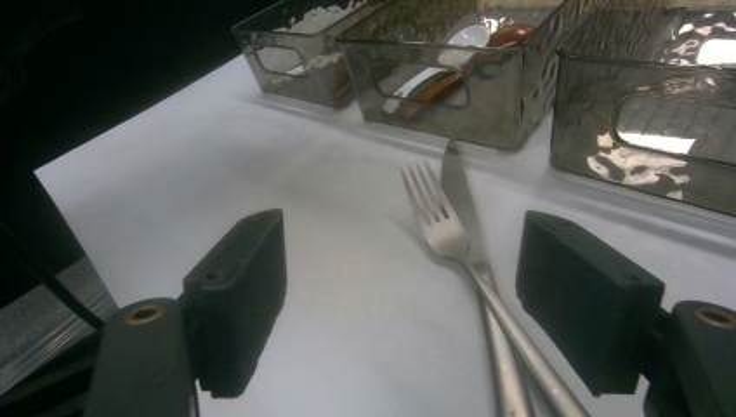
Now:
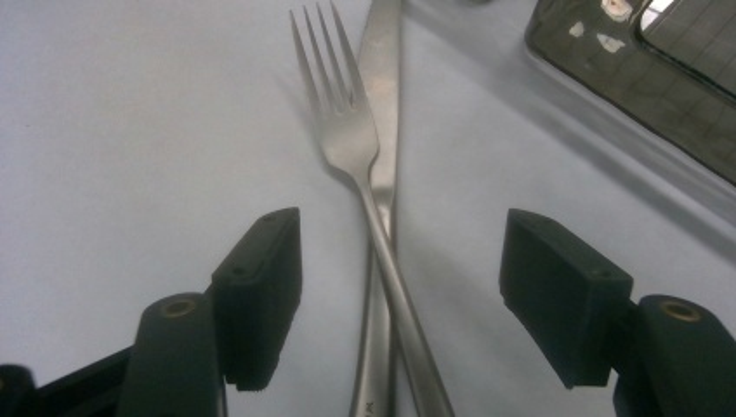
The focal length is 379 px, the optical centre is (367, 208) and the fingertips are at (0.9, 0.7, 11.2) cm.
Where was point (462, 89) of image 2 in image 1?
[516, 199]
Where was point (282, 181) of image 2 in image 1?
[403, 273]
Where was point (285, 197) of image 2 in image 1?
[408, 282]
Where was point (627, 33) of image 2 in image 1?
[618, 146]
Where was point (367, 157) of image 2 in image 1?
[463, 244]
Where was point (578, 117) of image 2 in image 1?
[607, 201]
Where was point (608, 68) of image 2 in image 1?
[616, 168]
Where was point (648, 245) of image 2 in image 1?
[699, 271]
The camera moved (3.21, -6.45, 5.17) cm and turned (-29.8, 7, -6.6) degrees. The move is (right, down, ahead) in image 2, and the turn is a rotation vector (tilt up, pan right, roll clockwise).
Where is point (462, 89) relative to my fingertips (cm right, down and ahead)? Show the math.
In image 1: (516, 199)
Lens distortion: small
Corrected for the turn = (516, 199) rotated by (29.8, -7, 6.6) degrees = (494, 3)
Shift in y = 3 - 89 = -86 px
Pixels from centre = 3 - 208 = -205 px
Depth = (focal length * move down - pixels from centre * move ahead) / shift = (379 * (-6.45) - (-205) * 5.17) / (-86) = (-2444.55 - (-1059.85)) / (-86) = -1384.7 / (-86) = 16.1 cm
Right of the camera = (x - centre x) * depth / focal length = (462 - 367) * 16.1 / 379 = 4.0 cm
Down from the camera = (y - centre y) * depth / focal length = (89 - 208) * 16.1 / 379 = -5.1 cm
From the fingertips = (right, down, depth) - fingertips = (4.0, -5.1, 16.1) - (0.9, 0.7, 11.2) = (3.1, -5.8, 4.9) cm
Between the fingers? no
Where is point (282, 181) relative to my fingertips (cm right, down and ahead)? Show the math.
In image 1: (403, 273)
Lens distortion: small
Corrected for the turn = (403, 273) rotated by (29.8, -7, 6.6) degrees = (360, 71)
Shift in y = 71 - 181 = -110 px
Pixels from centre = 71 - 208 = -137 px
Depth = (focal length * move down - pixels from centre * move ahead) / shift = (379 * (-6.45) - (-137) * 5.17) / (-110) = (-2444.55 - (-708.29)) / (-110) = -1736.26 / (-110) = 15.8 cm
Right of the camera = (x - centre x) * depth / focal length = (282 - 367) * 15.8 / 379 = -3.5 cm
Down from the camera = (y - centre y) * depth / focal length = (181 - 208) * 15.8 / 379 = -1.1 cm
From the fingertips = (right, down, depth) - fingertips = (-3.5, -1.1, 15.8) - (0.9, 0.7, 11.2) = (-4.4, -1.8, 4.6) cm
Between the fingers? no
